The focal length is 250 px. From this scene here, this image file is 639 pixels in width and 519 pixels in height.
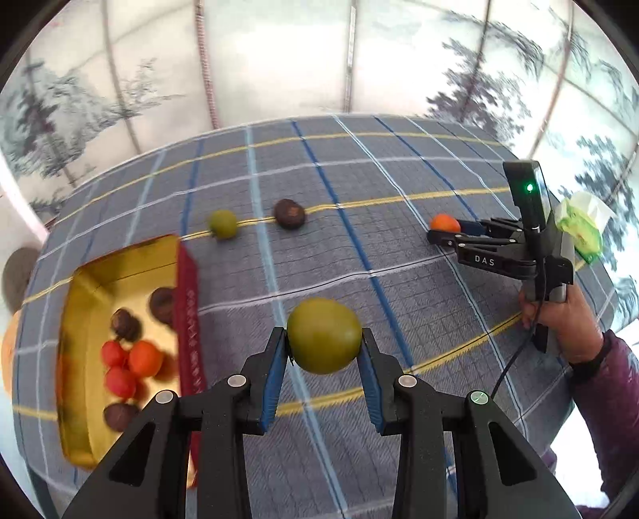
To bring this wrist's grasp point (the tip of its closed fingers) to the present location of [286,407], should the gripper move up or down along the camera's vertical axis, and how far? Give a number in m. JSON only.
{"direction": "down", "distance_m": 0.079}

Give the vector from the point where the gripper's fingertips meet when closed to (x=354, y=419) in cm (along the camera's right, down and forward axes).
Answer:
(2.8, 8.7, 4.2)

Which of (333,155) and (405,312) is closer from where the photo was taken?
(405,312)

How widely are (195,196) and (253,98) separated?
1.970ft

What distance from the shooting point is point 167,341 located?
20.7cm

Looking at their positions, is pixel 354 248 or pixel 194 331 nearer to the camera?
pixel 194 331

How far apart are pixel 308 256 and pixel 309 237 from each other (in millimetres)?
29

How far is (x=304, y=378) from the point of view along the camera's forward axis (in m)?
0.195

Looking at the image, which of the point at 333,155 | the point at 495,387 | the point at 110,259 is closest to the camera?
the point at 495,387

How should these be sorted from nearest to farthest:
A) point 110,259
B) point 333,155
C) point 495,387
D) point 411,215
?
1. point 495,387
2. point 110,259
3. point 411,215
4. point 333,155

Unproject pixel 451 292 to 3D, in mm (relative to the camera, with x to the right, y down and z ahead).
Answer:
(146, 25, 246)

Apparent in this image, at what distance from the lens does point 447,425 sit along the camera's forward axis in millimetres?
58

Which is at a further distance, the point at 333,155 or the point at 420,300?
the point at 333,155

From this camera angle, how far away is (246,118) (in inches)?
29.02

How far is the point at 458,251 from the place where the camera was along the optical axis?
21.5cm

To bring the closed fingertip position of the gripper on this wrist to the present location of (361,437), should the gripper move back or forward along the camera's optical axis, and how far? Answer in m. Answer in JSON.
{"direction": "forward", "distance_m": 0.033}

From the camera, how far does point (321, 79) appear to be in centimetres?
67.6

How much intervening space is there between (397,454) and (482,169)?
53.9cm

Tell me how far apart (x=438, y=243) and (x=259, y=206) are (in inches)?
9.13

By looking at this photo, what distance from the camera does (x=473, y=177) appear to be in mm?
388

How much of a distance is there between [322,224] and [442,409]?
0.843 ft

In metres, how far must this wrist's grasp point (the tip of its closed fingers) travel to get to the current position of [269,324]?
0.105

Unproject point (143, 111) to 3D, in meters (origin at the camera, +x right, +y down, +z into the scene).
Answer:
(-0.730, -0.654, 0.647)

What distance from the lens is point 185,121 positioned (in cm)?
70.7

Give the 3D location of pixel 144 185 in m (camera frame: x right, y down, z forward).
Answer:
(-0.334, -0.161, 0.358)

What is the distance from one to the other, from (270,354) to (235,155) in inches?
16.40

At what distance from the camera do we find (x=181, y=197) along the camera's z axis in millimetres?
330
